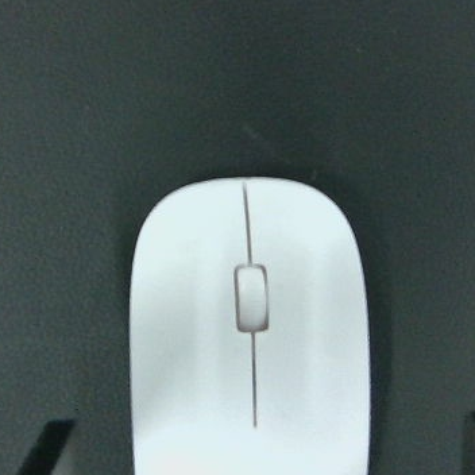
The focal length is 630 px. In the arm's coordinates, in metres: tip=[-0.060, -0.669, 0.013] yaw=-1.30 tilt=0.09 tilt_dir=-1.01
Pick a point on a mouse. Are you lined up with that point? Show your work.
Mouse: at (250, 312)
Where the gripper would land: (267, 431)
Error right in the image ≈ -0.005 m
Error up in the image ≈ 0.034 m
Image right, in the arm's axes = (cos(yaw), sin(yaw)) = (cos(-1.30), sin(-1.30)) = (0.267, -0.964)
Image up, in the arm's axes = (-sin(yaw), cos(yaw)) = (0.964, 0.267)
Move = error right * image right + error up * image up = -0.005 * (0.267, -0.964) + 0.034 * (0.964, 0.267) = (0.031, 0.014) m
Goal = tip + move = (-0.060, -0.669) + (0.031, 0.014) = (-0.029, -0.655) m
Length of the move = sqrt(0.031^2 + 0.014^2) = 0.034 m
Lined up (within 0.02 m)? 0.034 >= 0.02, so no
